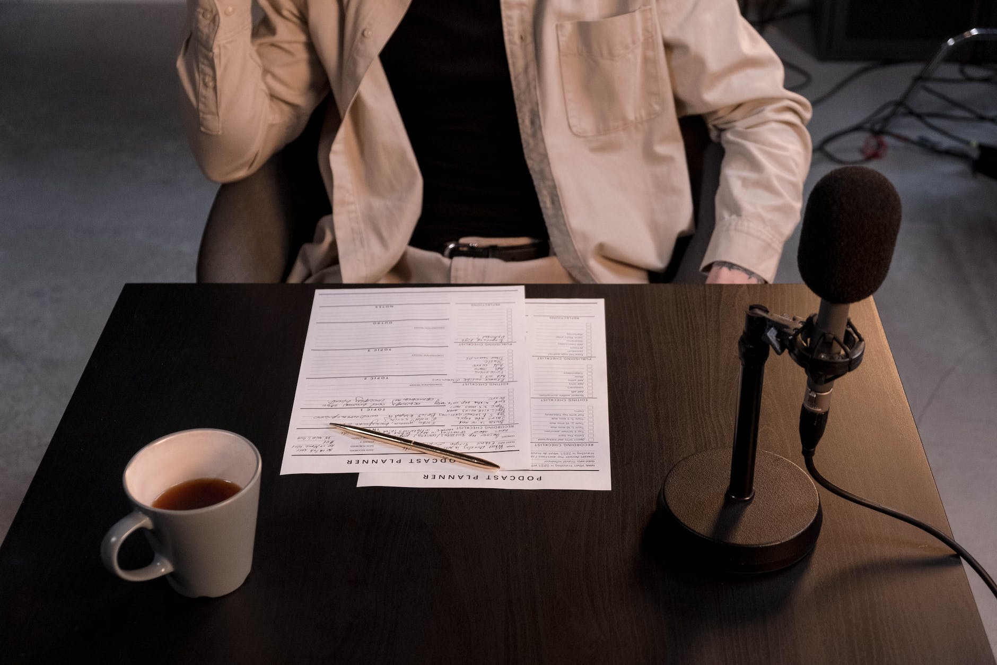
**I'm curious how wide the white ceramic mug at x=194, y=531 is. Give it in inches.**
3.7 inches.

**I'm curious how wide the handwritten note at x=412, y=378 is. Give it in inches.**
8.3 inches.

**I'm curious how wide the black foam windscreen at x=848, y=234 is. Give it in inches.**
2.4 inches.

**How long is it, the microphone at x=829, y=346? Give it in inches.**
12.3 inches.

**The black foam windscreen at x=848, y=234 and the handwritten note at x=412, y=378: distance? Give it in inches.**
18.7 inches.

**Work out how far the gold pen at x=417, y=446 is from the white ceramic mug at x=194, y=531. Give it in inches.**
9.2 inches.

